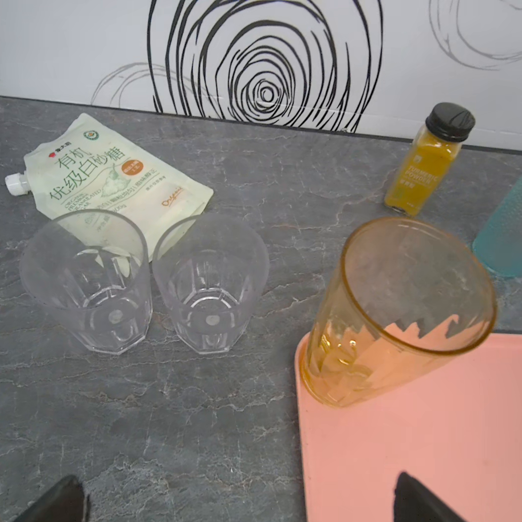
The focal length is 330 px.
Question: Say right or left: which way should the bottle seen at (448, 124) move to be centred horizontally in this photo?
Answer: Left

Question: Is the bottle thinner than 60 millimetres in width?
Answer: Yes

